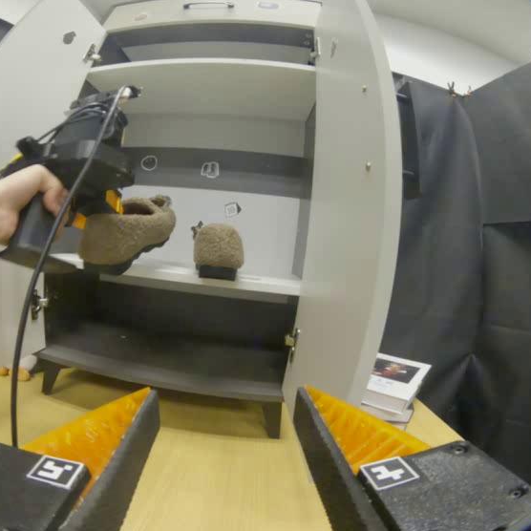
### Report the depth value at the brown fuzzy shoe located at (x=217, y=239). Use a full sentence.
In camera coordinates, the brown fuzzy shoe located at (x=217, y=239) has a depth of 41.0 centimeters.

### For a two-finger grasp, how wide is the brown fuzzy shoe located at (x=217, y=239)? Use a full sentence.
From the image, the width of the brown fuzzy shoe located at (x=217, y=239) is estimated at 6.7 centimeters.

### depth from camera for the book located at (x=395, y=382)
Use a full sentence.
The book located at (x=395, y=382) appears at a camera distance of 55.7 centimeters.

